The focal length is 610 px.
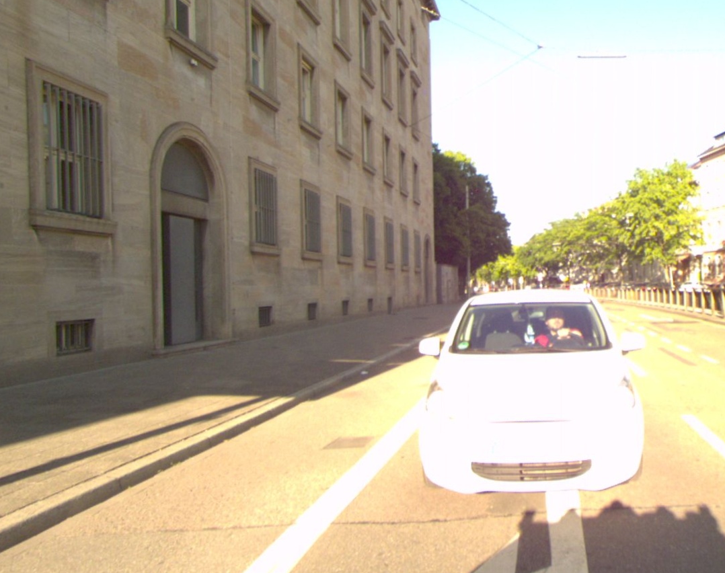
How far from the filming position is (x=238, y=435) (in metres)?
7.59

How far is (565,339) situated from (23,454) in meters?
5.41

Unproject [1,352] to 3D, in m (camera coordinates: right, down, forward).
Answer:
(-4.63, 0.90, 10.14)

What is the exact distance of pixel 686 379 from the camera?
29.2 feet

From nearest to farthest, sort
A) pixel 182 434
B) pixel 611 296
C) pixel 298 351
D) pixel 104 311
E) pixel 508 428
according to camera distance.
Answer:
pixel 508 428 → pixel 182 434 → pixel 104 311 → pixel 298 351 → pixel 611 296

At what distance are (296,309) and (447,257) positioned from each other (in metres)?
35.8

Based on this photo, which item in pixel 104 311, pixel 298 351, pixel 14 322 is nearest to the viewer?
pixel 14 322

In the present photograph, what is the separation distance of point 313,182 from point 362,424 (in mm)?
14272

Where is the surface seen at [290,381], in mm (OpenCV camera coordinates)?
(-1057, 1609, 11131)

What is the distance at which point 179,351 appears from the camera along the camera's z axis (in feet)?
46.5

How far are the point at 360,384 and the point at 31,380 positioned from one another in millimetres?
4639

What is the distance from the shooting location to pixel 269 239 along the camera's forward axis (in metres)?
18.0

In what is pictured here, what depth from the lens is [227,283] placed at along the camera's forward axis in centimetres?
1575

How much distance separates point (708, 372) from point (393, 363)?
6930 millimetres

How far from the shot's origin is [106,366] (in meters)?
12.1

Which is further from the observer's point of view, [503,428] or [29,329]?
[29,329]

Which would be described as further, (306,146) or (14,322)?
(306,146)

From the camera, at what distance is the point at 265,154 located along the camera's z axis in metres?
17.9

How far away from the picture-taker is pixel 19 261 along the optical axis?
10509mm

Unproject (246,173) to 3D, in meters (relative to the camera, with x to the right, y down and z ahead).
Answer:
(-2.62, -2.84, 16.96)

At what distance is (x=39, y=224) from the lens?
10.7 meters

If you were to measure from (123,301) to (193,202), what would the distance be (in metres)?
3.42

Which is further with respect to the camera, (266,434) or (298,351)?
(298,351)
